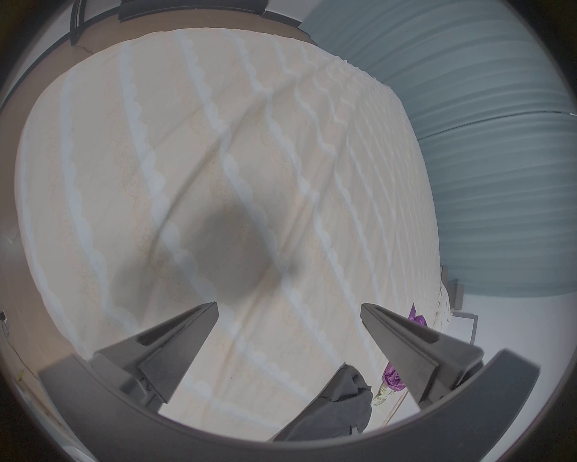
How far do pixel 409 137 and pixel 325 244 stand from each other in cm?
83.3

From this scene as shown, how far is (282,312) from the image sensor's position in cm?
16.3

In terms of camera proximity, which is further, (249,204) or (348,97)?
(348,97)

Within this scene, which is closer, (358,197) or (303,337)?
(303,337)

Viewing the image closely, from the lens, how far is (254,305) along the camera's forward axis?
0.145 metres

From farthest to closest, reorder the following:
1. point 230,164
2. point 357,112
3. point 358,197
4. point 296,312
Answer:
point 357,112 → point 358,197 → point 296,312 → point 230,164

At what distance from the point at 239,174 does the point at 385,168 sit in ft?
1.155

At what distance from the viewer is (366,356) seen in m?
0.270

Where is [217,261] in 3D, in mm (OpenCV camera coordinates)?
(-62, 27, 128)

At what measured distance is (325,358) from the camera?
0.200m

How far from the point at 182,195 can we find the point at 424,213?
865mm

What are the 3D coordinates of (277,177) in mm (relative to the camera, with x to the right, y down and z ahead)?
(-11, -59, 165)

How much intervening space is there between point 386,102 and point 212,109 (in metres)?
0.723

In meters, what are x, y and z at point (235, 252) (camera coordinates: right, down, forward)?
(-0.047, 0.019, 0.138)

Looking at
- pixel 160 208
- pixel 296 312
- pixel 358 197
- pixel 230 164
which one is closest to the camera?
pixel 160 208

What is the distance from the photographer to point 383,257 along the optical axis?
0.295 m

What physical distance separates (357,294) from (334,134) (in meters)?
0.270

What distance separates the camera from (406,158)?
462 millimetres

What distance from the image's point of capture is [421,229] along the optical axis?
0.519 metres

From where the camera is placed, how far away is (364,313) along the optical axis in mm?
84

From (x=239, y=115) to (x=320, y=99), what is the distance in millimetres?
164

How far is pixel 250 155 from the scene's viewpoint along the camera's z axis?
14.9 centimetres

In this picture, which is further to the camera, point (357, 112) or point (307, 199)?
point (357, 112)
